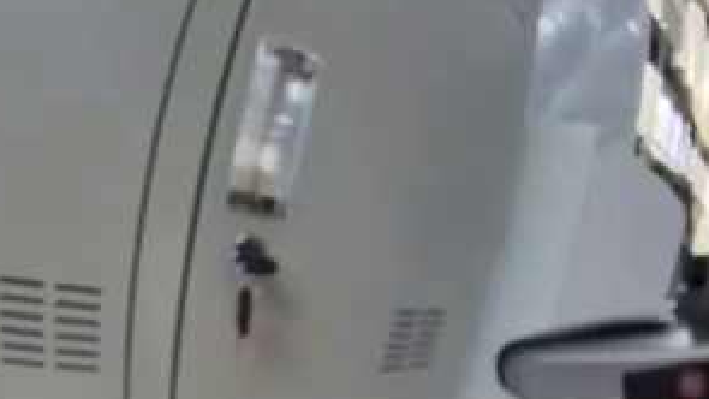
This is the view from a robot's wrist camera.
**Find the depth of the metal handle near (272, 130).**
22.5 cm.

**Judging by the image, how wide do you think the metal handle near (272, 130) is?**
roughly 4.4 cm

